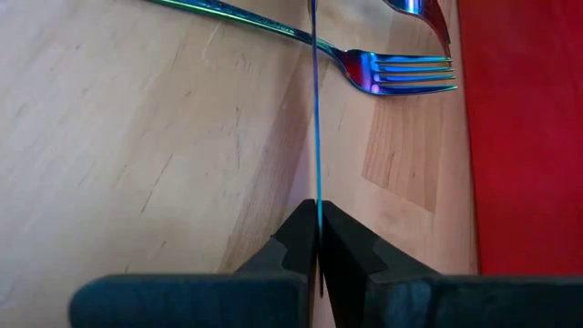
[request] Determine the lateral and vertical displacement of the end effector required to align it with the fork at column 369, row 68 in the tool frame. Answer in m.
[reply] Right by 0.024 metres, then up by 0.048 metres.
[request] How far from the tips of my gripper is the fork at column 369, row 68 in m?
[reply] ~0.069 metres.
